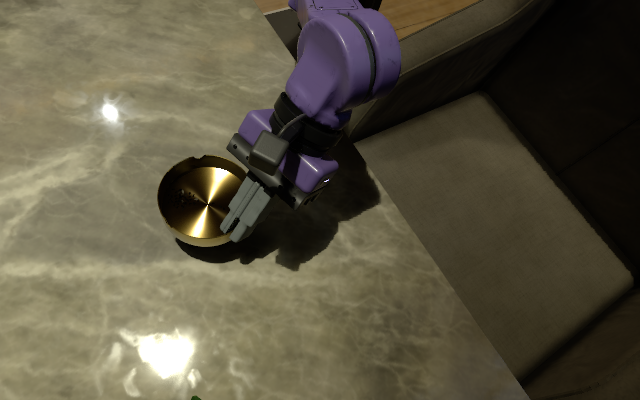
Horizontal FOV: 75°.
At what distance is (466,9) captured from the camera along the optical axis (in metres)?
0.905

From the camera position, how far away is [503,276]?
2.935 feet

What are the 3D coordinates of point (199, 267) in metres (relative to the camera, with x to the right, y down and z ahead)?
(-0.144, 0.081, 0.499)

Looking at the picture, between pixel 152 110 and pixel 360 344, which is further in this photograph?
pixel 152 110

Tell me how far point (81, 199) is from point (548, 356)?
0.886m

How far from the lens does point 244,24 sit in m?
0.687

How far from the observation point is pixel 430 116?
105.8cm

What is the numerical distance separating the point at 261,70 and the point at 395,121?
475 mm

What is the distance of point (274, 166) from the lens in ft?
1.024

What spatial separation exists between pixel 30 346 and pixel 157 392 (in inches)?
5.45

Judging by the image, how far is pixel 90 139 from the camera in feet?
1.785

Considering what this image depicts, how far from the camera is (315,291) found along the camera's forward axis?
514mm

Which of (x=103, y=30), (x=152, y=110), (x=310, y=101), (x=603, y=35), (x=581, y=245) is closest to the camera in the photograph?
(x=310, y=101)

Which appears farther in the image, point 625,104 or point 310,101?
point 625,104

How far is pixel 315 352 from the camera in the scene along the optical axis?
18.98 inches

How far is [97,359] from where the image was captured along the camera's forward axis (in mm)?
437

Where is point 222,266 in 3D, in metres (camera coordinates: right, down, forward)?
(-0.118, 0.080, 0.505)

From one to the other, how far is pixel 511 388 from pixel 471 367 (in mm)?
54

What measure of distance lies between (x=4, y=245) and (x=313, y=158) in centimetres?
36.7

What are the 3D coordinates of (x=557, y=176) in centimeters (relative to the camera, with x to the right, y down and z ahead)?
(59.7, -5.9, 105.0)

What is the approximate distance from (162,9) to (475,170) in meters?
0.750

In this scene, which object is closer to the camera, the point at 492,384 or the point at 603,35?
the point at 492,384

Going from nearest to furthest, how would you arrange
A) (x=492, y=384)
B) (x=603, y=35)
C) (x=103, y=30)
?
(x=492, y=384) < (x=103, y=30) < (x=603, y=35)
